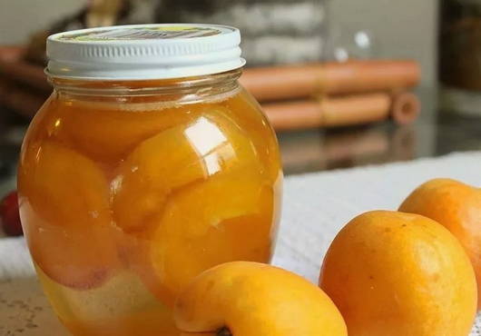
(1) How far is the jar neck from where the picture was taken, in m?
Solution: about 0.42 m
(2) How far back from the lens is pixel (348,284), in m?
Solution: about 0.41 m
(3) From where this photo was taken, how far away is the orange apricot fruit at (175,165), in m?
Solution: about 0.42 m
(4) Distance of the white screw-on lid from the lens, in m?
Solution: about 0.41 m
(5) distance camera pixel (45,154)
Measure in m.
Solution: about 0.43 m
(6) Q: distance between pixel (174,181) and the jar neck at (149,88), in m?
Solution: about 0.03 m
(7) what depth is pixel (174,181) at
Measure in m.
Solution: about 0.42 m
